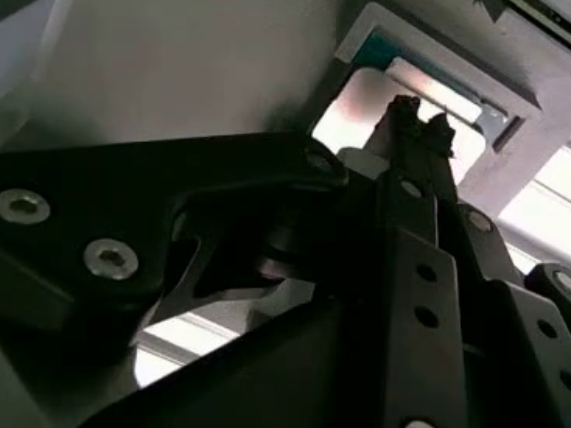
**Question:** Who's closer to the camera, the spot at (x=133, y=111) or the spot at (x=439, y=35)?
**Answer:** the spot at (x=439, y=35)

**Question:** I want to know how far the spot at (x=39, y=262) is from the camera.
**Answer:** approx. 73 mm

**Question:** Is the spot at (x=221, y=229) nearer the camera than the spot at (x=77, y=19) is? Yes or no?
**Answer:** yes

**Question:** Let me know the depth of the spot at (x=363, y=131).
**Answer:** approx. 169 mm

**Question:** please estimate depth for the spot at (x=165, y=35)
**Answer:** approx. 175 mm

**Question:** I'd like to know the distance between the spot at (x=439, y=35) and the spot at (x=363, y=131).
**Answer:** approx. 33 mm

